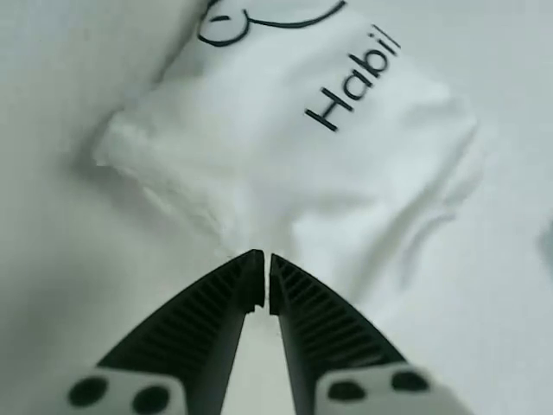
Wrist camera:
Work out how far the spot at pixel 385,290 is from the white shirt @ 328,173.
About 2.9 in apart.
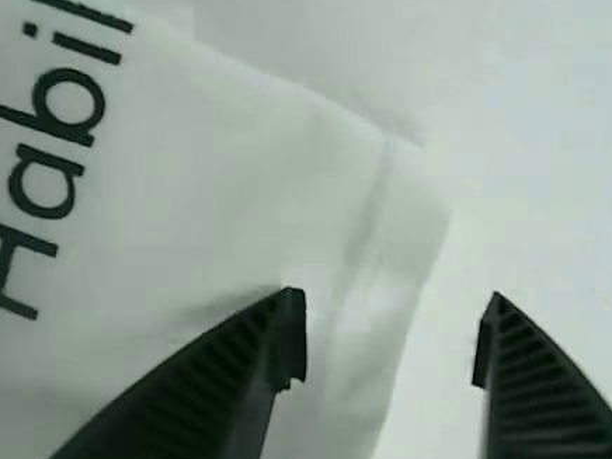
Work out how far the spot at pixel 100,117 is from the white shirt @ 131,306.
About 1.9 in apart.
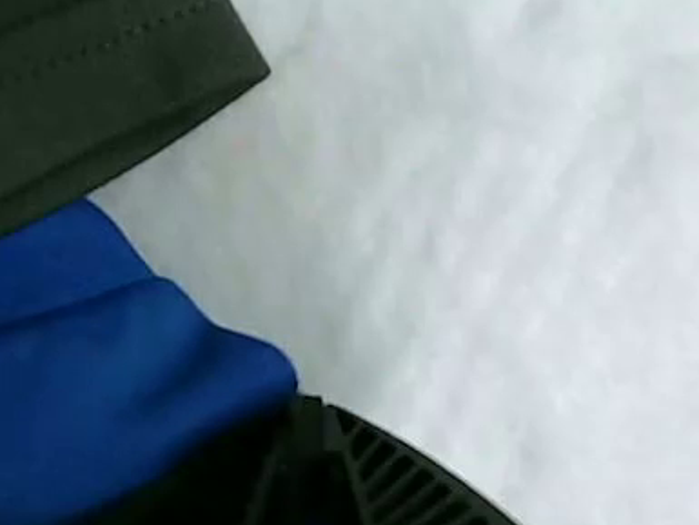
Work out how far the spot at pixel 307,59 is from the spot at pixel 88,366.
About 2.1 in apart.
